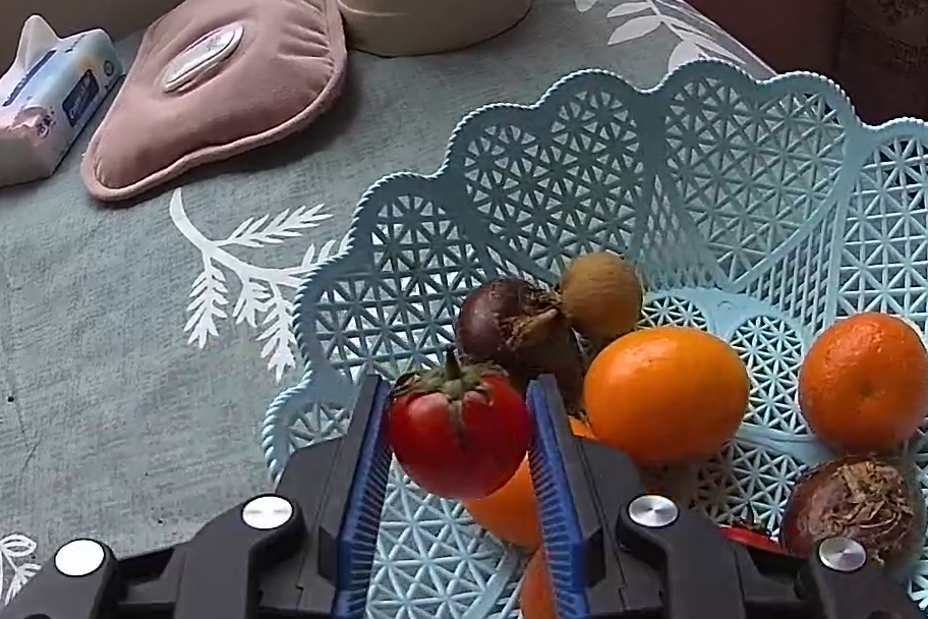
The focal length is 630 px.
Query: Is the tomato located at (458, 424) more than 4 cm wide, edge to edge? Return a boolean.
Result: False
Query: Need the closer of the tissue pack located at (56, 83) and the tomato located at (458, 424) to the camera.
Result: The closer one is the tomato.
